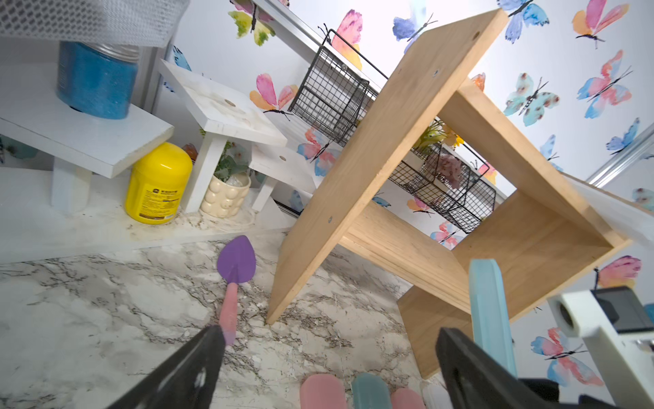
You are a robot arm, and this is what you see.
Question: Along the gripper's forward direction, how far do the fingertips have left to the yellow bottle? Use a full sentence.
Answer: The gripper's remaining advance to be level with the yellow bottle is 0.261 m.

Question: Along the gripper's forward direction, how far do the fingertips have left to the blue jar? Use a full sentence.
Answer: The gripper's remaining advance to be level with the blue jar is 0.229 m.

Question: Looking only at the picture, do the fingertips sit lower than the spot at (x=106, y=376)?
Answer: No.

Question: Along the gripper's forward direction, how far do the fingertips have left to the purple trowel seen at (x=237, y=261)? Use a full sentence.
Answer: The gripper's remaining advance to be level with the purple trowel is 0.287 m.

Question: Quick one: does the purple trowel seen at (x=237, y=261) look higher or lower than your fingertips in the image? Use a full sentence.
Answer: In the image, the purple trowel seen at (x=237, y=261) appears higher than the fingertips.

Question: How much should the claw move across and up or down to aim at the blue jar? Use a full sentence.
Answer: You point straight at the blue jar after moving 0.255 m to the left and 0.103 m up.

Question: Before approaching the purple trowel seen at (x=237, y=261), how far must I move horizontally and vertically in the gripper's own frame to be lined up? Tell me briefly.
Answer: Shift 0.178 m to the left and 0.196 m down.

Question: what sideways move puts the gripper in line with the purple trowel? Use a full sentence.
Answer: Centering the tool tip on the purple trowel calls for a sideways translation of 0.178 m to the left.

